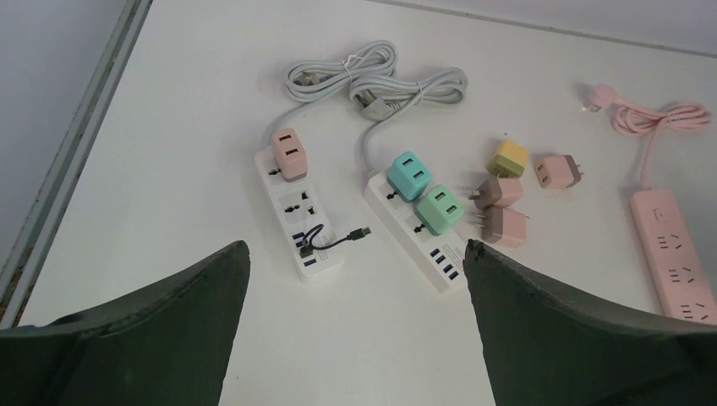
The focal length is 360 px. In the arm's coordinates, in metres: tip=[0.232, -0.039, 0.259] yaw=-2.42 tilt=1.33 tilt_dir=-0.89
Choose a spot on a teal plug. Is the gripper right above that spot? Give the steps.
Teal plug: pixel (439, 209)
Where the gripper would land: (322, 326)
Gap right in the picture ≈ 0.110 m
Gap up in the picture ≈ 0.107 m
Picture right, in the arm's axes = (cos(yaw), sin(yaw)) = (cos(-2.42), sin(-2.42)) = (-0.751, -0.661)
Picture up, in the arm's axes = (-sin(yaw), cos(yaw)) = (0.661, -0.751)
Move = gap right × picture right + gap up × picture up = 0.110 × (-0.751, -0.661) + 0.107 × (0.661, -0.751) = (-0.012, -0.153) m
New position = tip + move = (0.232, -0.039) + (-0.012, -0.153) = (0.220, -0.192) m
Length of the move = √((-0.012)² + (-0.153)²) = 0.153 m
Lined up (within 0.02 m)? 0.153 ≥ 0.02, so no
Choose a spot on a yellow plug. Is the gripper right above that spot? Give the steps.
Yellow plug: pixel (509, 161)
Where the gripper would land: (322, 326)
Gap right in the picture ≈ 0.233 m
Gap up in the picture ≈ 0.205 m
Picture right, in the arm's axes = (cos(yaw), sin(yaw)) = (cos(-2.42), sin(-2.42)) = (-0.751, -0.661)
Picture up, in the arm's axes = (-sin(yaw), cos(yaw)) = (0.661, -0.751)
Move = gap right × picture right + gap up × picture up = 0.233 × (-0.751, -0.661) + 0.205 × (0.661, -0.751) = (-0.039, -0.308) m
New position = tip + move = (0.232, -0.039) + (-0.039, -0.308) = (0.193, -0.347) m
Length of the move = √((-0.039)² + (-0.308)²) = 0.310 m
Lined up (within 0.02 m)? 0.310 ≥ 0.02, so no
